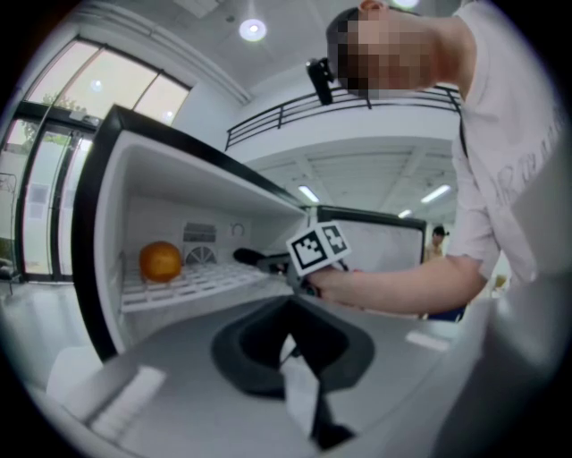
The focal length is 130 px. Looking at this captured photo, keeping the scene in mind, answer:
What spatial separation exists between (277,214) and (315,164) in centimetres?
263.3

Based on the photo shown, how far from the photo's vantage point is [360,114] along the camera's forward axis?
1382 millimetres

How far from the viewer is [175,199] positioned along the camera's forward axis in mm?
230

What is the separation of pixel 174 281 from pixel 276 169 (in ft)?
10.378

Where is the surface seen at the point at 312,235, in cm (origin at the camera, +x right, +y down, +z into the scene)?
(3.9, 1.1, 20.8)

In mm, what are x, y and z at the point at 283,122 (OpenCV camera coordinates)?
(-66, -1996, 2130)

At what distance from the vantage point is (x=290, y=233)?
0.382 m

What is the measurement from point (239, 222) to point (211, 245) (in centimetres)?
11.6

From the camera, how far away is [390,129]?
46.52 inches

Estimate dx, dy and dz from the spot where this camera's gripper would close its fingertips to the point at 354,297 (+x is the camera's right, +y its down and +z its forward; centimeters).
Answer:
(10.2, 6.0, 8.5)

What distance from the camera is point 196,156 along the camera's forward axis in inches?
4.40

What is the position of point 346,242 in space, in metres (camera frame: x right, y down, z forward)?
(0.108, 0.026, 0.235)

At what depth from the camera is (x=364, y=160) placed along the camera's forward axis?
2186 mm

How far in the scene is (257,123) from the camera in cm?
246.4

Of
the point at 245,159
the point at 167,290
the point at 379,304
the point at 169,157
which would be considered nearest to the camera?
the point at 169,157

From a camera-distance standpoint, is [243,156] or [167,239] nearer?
[167,239]

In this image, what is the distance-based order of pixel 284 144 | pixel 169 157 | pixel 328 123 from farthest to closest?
pixel 284 144
pixel 328 123
pixel 169 157

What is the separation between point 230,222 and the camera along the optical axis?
388 mm

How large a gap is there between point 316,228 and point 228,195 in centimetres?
15.5

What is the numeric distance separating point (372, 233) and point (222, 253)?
0.438 meters

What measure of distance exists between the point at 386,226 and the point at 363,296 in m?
0.270

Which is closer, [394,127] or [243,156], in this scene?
[394,127]

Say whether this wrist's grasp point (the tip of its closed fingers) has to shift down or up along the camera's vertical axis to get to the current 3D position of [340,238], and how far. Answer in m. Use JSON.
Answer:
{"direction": "up", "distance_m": 0.036}

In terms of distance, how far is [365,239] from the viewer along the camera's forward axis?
348 millimetres

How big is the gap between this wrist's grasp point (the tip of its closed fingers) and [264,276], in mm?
183

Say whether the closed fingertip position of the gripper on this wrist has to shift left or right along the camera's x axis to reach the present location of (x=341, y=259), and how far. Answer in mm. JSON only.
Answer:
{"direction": "right", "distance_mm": 89}

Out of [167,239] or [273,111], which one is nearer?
[167,239]
